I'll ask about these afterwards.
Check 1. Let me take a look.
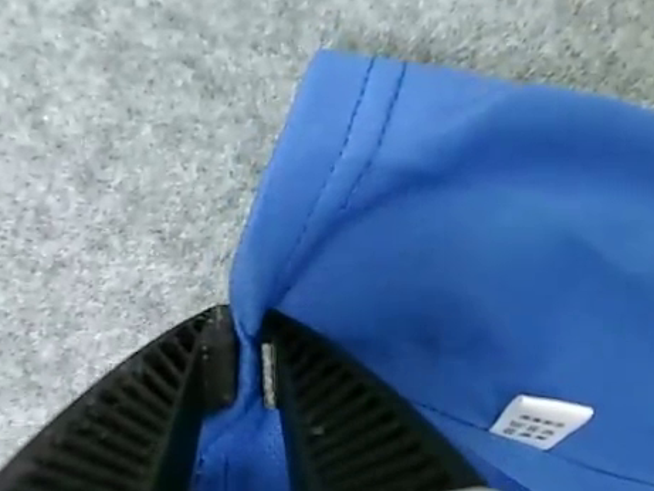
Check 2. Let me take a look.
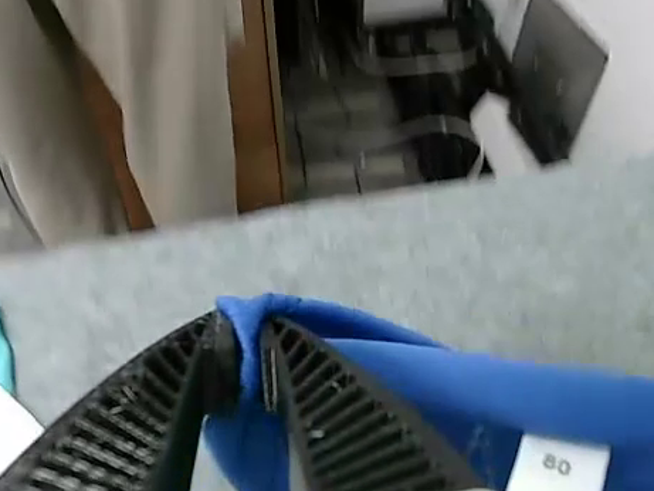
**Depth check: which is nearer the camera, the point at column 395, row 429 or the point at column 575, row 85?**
That would be the point at column 395, row 429.

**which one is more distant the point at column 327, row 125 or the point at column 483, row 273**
That's the point at column 327, row 125.

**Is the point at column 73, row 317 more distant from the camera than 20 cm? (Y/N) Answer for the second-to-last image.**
N

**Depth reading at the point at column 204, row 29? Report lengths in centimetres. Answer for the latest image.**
Maybe 69.7 cm.

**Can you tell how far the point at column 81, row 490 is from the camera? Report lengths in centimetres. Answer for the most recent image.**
8.2 cm from the camera.

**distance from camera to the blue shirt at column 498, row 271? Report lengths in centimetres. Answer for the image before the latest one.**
Depth: 14.5 cm.

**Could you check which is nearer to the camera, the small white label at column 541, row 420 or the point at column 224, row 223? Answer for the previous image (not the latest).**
The nearer one is the point at column 224, row 223.

